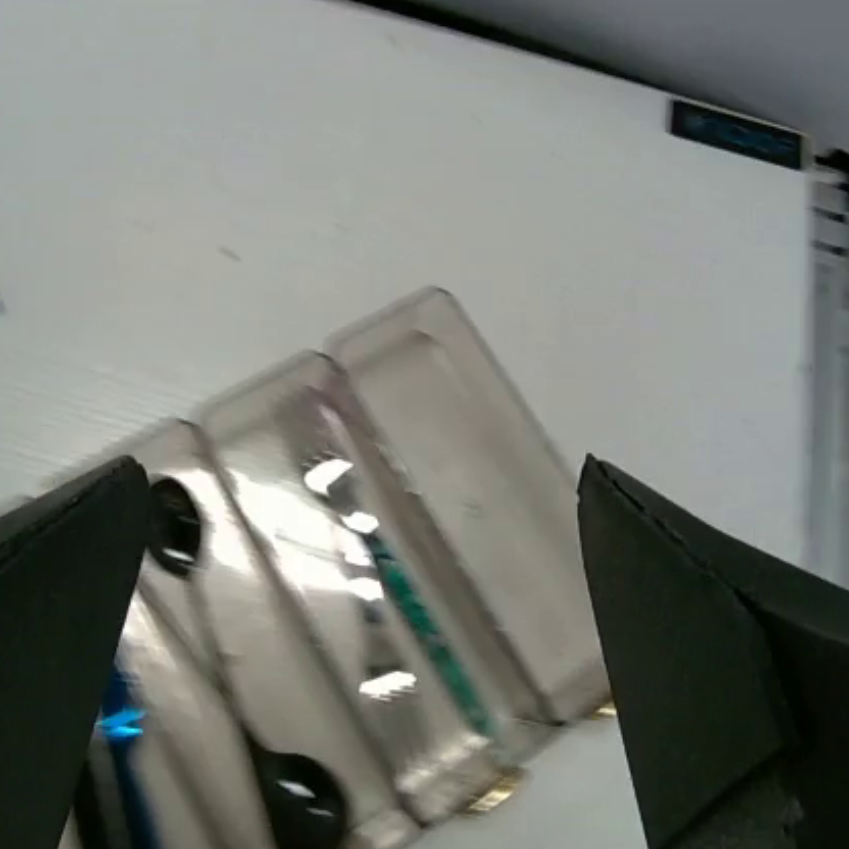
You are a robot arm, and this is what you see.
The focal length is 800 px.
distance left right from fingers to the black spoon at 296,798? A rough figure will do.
left by 44 mm
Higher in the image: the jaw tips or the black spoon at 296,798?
the jaw tips
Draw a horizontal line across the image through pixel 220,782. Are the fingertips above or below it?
above
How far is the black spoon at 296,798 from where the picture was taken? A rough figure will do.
400 mm
